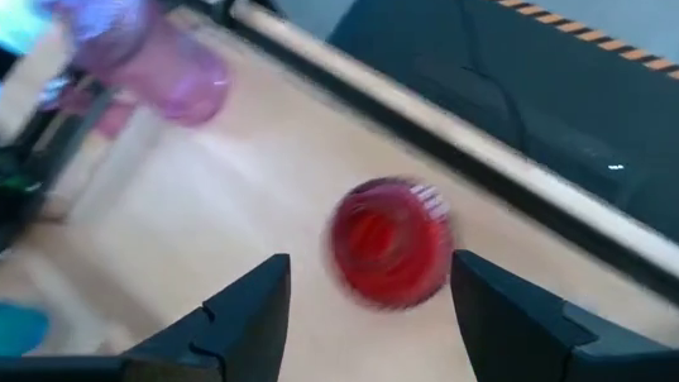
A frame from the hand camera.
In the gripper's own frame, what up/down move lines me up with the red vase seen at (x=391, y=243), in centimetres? 2.3 centimetres down
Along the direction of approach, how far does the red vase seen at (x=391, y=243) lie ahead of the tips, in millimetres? 61 millimetres
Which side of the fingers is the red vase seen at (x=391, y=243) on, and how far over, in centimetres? 1.4 centimetres right
